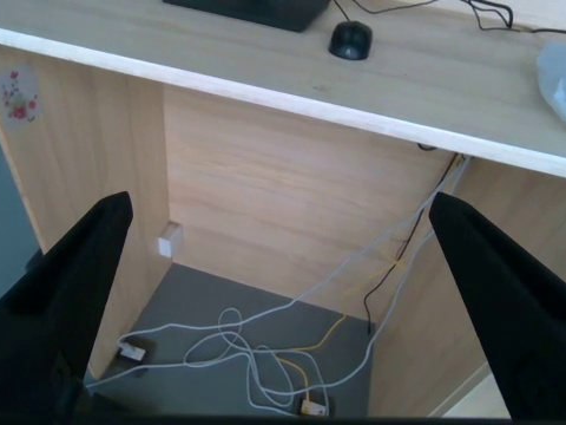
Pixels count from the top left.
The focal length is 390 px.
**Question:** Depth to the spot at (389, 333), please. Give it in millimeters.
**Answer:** 1043 mm

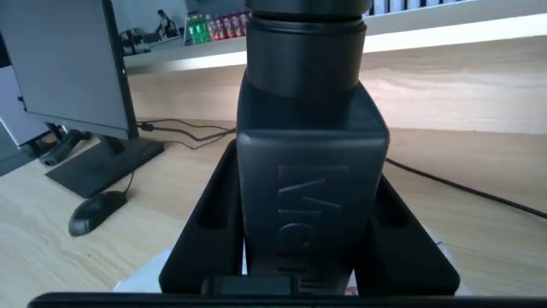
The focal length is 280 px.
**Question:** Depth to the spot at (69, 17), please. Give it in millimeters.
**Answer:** 400 mm

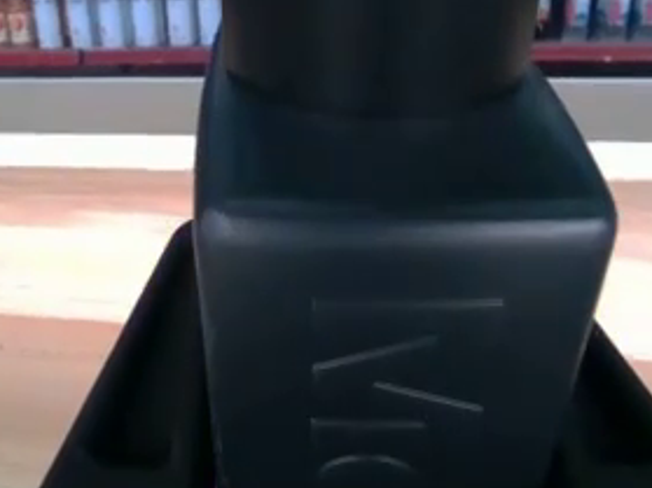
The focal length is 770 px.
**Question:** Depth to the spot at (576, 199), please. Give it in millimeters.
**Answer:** 64 mm

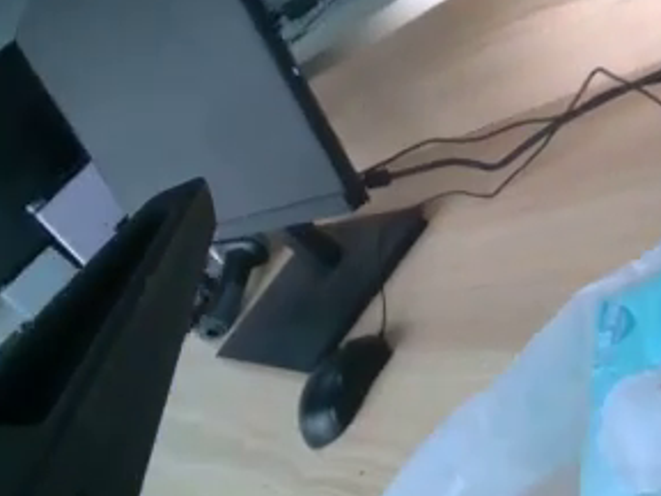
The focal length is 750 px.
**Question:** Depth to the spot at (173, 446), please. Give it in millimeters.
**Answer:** 678 mm

